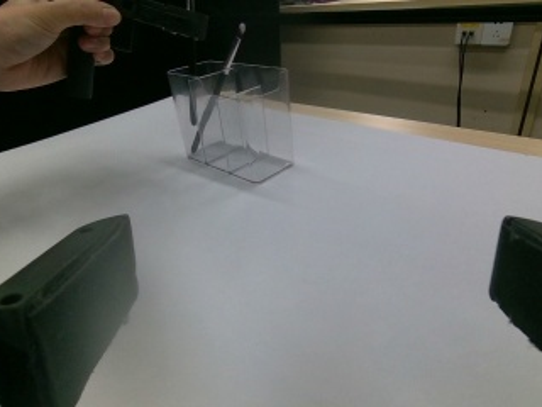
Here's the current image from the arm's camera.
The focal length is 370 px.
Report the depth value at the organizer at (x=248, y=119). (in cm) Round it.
33cm
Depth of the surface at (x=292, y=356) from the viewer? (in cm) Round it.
20cm
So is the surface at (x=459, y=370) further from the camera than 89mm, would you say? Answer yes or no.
yes
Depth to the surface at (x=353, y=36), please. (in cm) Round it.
151cm
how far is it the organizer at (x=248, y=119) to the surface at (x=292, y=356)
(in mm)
211mm
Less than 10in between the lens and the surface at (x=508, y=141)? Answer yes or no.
no
